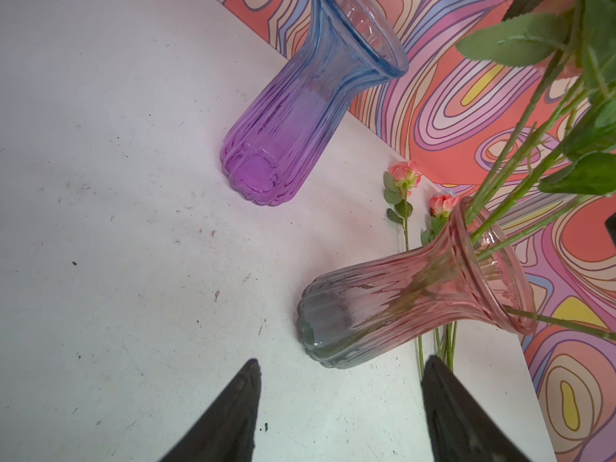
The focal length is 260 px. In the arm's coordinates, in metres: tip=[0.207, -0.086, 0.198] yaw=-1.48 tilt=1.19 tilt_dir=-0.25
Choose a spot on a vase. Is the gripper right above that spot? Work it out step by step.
Vase: at (370, 305)
Where the gripper would land: (188, 400)
Error right in the image ~ 0.105 m
Error up in the image ~ 0.067 m
Image right, in the arm's axes = (cos(yaw), sin(yaw)) = (cos(-1.48), sin(-1.48)) = (0.091, -0.996)
Image up, in the arm's axes = (-sin(yaw), cos(yaw)) = (0.996, 0.091)
Move = error right * image right + error up * image up = 0.105 * (0.091, -0.996) + 0.067 * (0.996, 0.091) = (0.076, -0.098) m
Goal = tip + move = (0.207, -0.086) + (0.076, -0.098) = (0.283, -0.184) m
Distance to move = sqrt(0.076**2 + (-0.098)**2) = 0.124 m
Lined up (within 0.02 m)? 0.124 >= 0.02, so no
